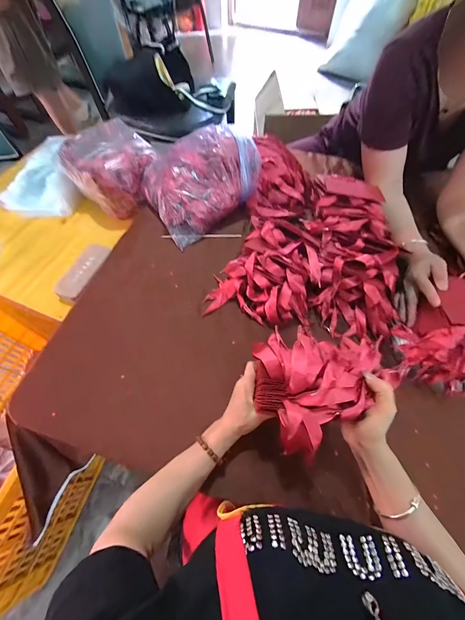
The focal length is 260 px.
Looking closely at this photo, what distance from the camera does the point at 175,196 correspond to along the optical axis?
0.610 meters

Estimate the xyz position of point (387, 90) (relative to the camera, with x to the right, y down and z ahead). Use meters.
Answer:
(0.359, -0.508, 0.607)

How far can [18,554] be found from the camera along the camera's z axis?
604 mm

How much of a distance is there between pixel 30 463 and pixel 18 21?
5.282 feet

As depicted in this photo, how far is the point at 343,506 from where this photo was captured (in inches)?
15.84

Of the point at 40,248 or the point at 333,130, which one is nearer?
the point at 40,248

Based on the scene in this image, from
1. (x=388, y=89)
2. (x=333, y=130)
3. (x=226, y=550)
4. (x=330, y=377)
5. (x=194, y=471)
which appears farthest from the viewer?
(x=333, y=130)

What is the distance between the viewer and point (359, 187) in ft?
2.183

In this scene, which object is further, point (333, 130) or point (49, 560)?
point (333, 130)

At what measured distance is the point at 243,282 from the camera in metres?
0.535

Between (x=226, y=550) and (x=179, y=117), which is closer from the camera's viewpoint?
(x=226, y=550)

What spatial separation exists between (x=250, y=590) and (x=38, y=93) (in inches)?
74.49

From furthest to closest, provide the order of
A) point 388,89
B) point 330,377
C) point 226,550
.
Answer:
point 388,89 > point 330,377 > point 226,550

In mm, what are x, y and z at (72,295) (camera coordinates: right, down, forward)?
(-369, -33, 606)

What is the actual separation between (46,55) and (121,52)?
32.6 centimetres

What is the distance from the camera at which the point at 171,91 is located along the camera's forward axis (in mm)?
1045

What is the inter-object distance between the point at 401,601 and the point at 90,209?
0.962 meters

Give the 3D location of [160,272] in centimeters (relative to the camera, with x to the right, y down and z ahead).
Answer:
(-16.6, -8.8, 60.6)

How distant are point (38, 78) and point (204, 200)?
129.9 centimetres

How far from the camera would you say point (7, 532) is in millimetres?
556

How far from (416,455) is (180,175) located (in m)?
0.725

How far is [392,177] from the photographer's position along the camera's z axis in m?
0.697

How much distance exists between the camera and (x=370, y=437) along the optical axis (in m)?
0.330
